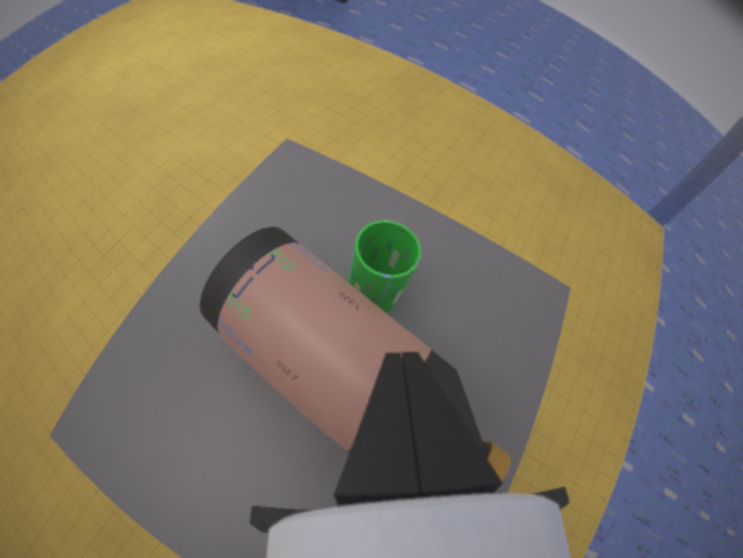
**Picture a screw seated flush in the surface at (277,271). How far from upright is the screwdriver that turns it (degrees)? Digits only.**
8

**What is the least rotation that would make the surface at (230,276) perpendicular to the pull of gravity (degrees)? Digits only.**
23

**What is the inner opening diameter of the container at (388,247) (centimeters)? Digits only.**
3.2

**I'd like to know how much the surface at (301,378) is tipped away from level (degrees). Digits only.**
45

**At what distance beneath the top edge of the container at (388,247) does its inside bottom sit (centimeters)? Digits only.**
5.4

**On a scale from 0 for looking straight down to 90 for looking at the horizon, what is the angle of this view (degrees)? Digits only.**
28

